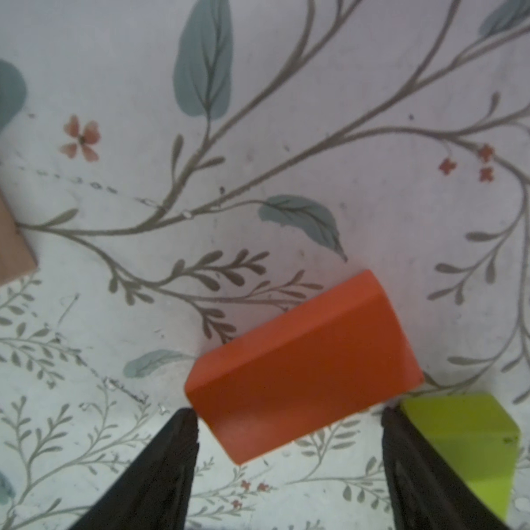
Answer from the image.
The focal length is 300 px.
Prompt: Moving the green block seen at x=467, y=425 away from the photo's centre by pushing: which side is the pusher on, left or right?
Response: left

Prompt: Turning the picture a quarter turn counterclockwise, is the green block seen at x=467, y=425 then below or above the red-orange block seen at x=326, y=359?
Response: above

